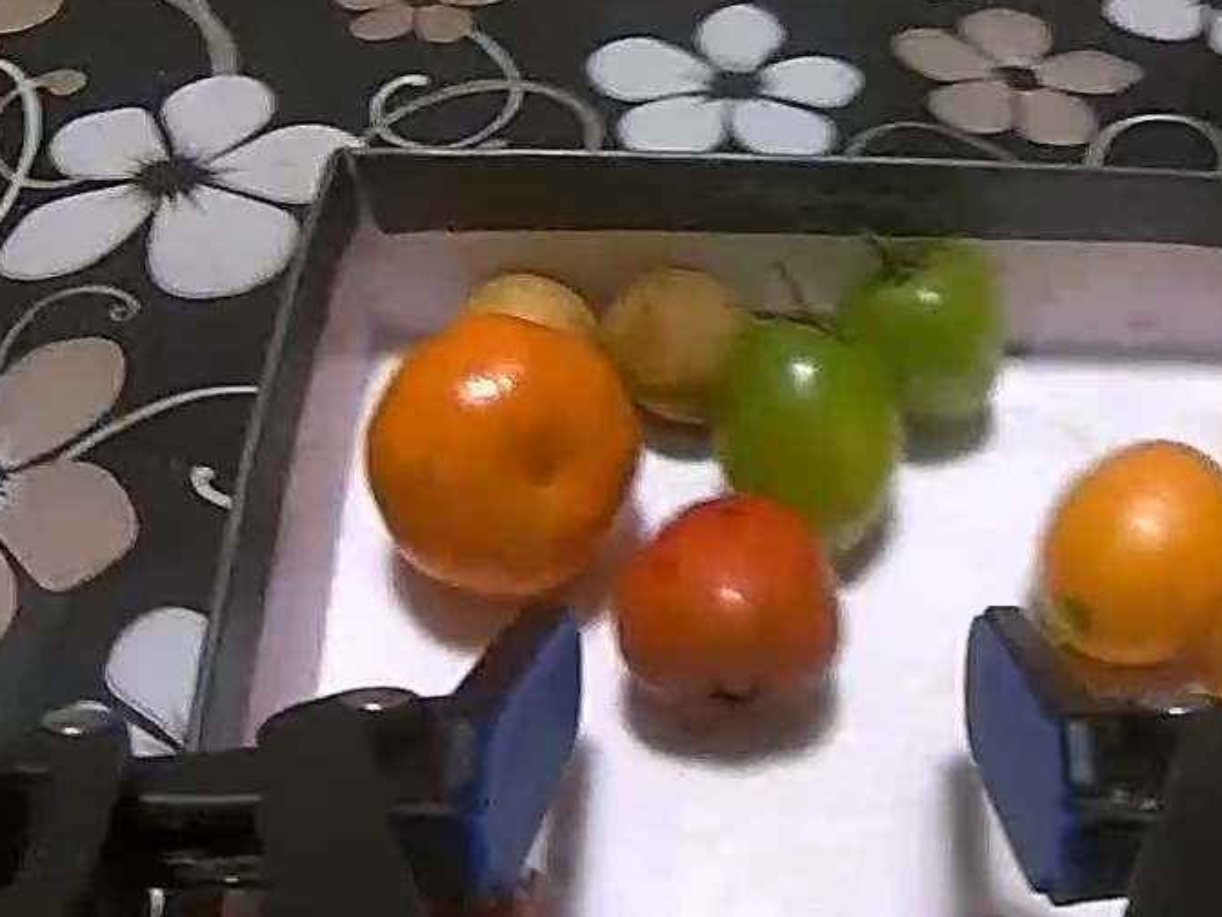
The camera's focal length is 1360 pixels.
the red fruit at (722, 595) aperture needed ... 2.9 cm
